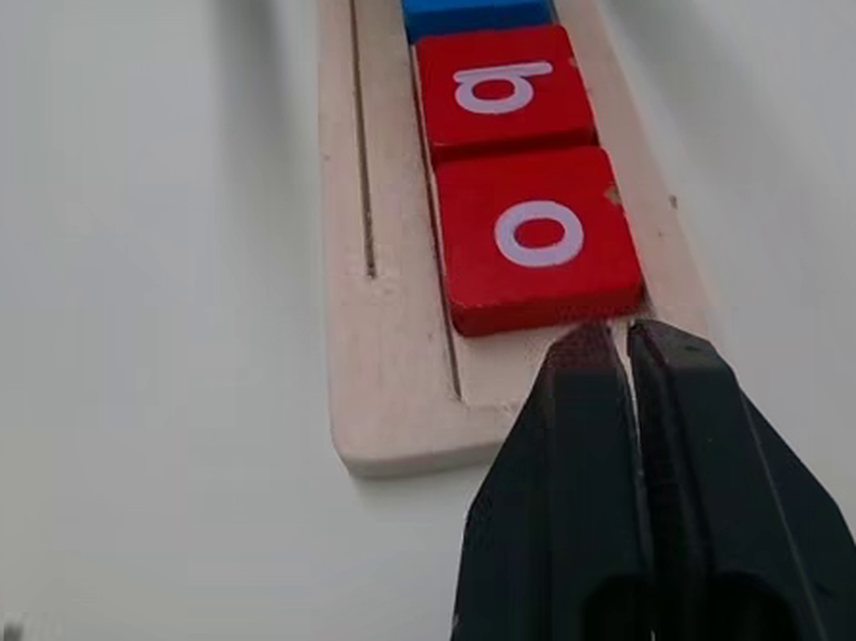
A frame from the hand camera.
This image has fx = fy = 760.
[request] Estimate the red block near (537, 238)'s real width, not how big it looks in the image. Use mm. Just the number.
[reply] 31
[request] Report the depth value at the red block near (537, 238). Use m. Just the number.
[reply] 0.124
